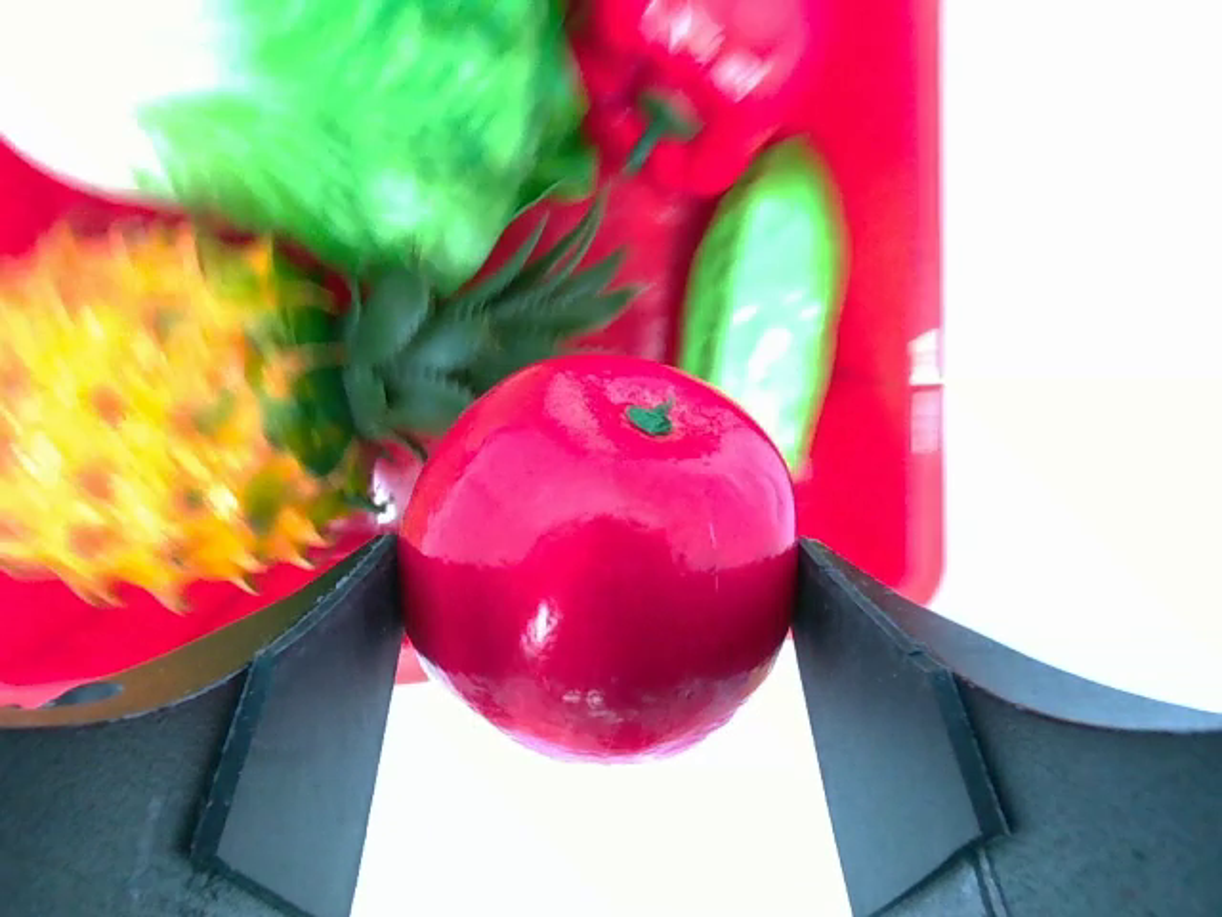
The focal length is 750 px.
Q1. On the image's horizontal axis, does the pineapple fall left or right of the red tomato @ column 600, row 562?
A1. left

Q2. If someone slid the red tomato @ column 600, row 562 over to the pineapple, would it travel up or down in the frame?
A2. up

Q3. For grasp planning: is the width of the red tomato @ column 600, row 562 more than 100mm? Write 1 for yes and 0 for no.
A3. 0

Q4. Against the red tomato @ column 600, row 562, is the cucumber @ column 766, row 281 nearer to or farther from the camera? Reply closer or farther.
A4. farther

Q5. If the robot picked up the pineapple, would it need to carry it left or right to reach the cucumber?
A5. right

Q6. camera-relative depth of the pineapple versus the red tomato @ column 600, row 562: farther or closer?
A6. farther

